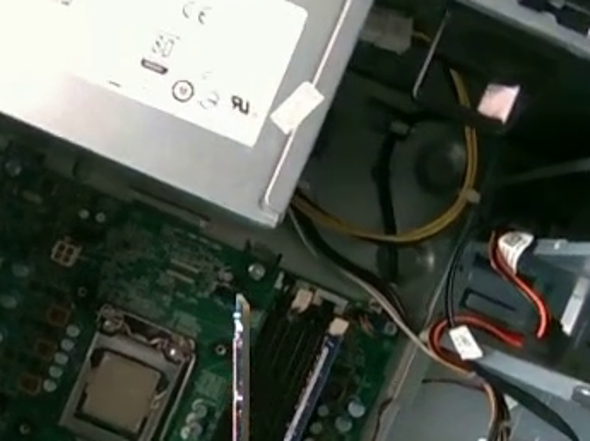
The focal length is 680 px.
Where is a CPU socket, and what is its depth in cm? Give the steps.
Location: (139, 364)
Endpoints: (82, 366), (174, 404)
Size in the image = √((174 - 82)² + (404 - 366)²) = 100 px
Physical size ≈ 4.9 cm
Distance = focal length × physical size / size in the image = 680 × 4.9 / 100 = 33.3 cm
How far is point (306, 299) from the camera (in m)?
0.322
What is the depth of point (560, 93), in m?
0.241
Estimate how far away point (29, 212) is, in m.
0.339
